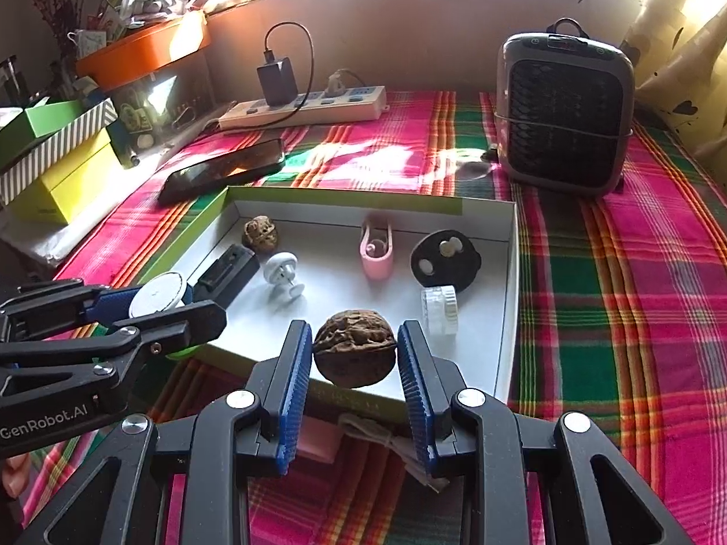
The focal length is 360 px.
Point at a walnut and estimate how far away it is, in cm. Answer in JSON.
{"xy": [354, 345], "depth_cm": 11.5}
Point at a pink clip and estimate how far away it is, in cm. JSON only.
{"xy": [377, 238], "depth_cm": 24.7}
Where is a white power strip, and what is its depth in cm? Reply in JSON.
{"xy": [364, 103], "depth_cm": 43.7}
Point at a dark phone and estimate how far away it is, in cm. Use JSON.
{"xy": [245, 165], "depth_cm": 38.6}
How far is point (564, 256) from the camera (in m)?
0.221
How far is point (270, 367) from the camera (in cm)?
9.5
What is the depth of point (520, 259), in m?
0.229
